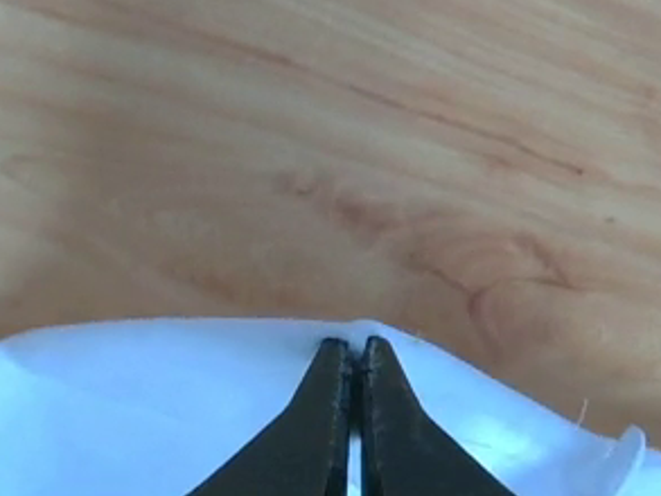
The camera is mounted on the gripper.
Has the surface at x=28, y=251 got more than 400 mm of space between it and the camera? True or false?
false

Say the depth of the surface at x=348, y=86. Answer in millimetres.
296 mm.

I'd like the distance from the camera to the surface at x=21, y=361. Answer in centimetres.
Maybe 27.6 cm.

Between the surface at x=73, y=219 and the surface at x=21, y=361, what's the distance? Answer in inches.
About 1.9 in.

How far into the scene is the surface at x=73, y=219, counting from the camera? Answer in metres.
Approximately 0.270 m.

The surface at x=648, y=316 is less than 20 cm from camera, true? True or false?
false

